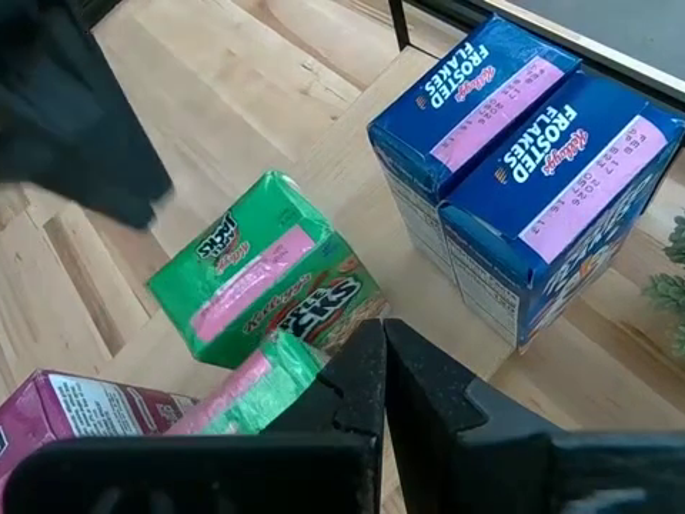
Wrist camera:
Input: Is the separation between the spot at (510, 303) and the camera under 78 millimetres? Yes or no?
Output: no
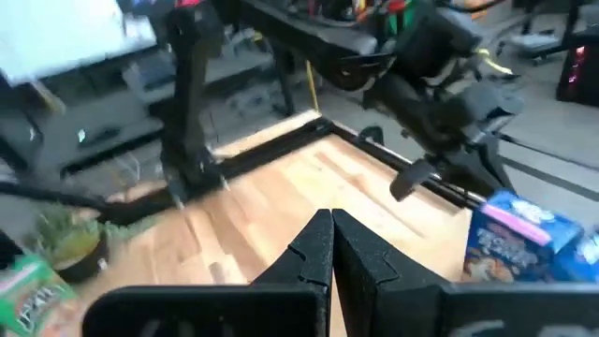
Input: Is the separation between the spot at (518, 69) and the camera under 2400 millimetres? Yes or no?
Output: no
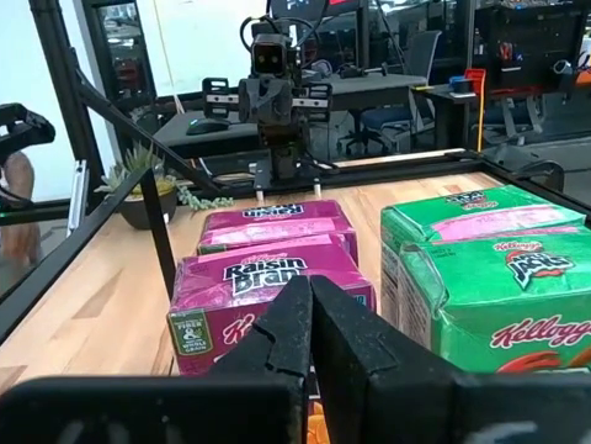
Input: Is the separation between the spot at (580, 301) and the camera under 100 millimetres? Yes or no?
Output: no
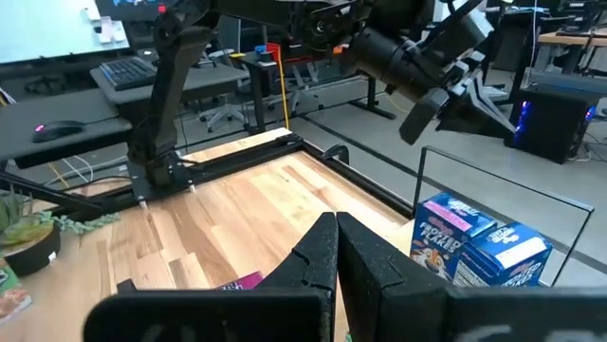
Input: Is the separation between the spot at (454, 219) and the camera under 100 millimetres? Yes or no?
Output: no
